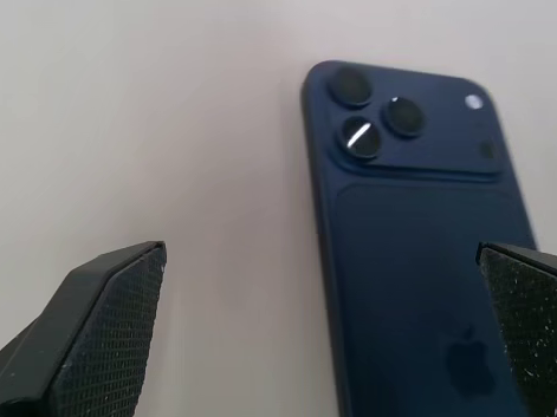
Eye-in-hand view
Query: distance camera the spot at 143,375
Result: 87 millimeters
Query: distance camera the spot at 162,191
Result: 138 millimeters
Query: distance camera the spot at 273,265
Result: 141 millimeters
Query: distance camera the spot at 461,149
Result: 166 millimeters
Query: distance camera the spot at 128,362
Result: 78 millimeters
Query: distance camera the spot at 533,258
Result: 84 millimeters
